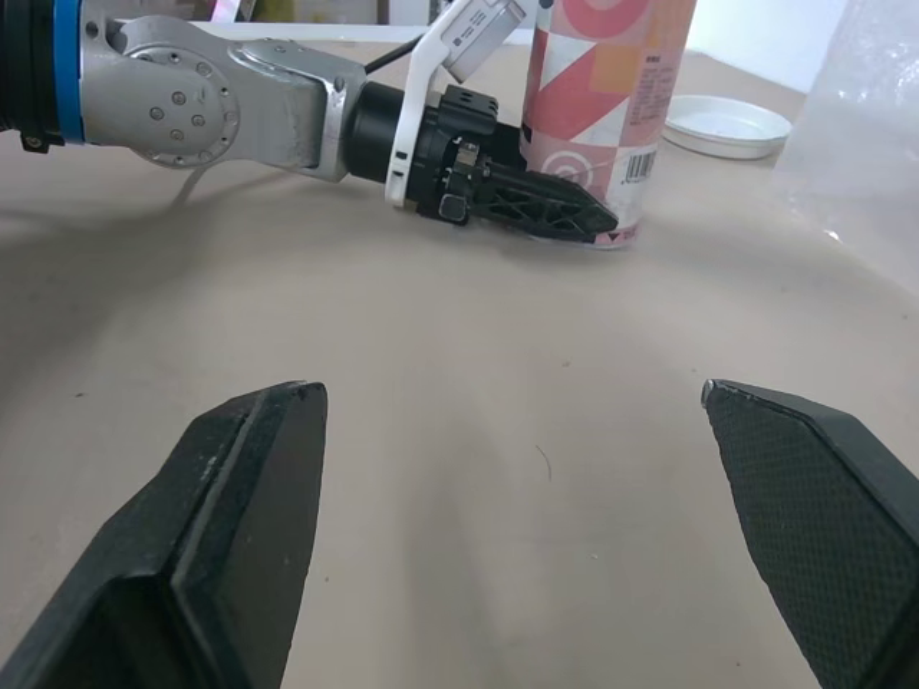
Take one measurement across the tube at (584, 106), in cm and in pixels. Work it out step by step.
True size: about 6.2 cm
Edges: (525, 91), (660, 126)
Apparent size = sqrt((660 - 525)^2 + (126 - 91)^2) = 139 px
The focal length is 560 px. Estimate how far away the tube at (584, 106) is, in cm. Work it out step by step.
Distance from the camera = focal length * true size / apparent size = 560 * 6.2 / 139 = 25.0 cm
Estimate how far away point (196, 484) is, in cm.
6.1
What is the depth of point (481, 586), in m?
0.14
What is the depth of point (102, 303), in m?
0.21
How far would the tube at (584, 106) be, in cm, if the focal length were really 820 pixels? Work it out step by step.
Distance from the camera = focal length * true size / apparent size = 820 * 6.2 / 139 = 36.6 cm
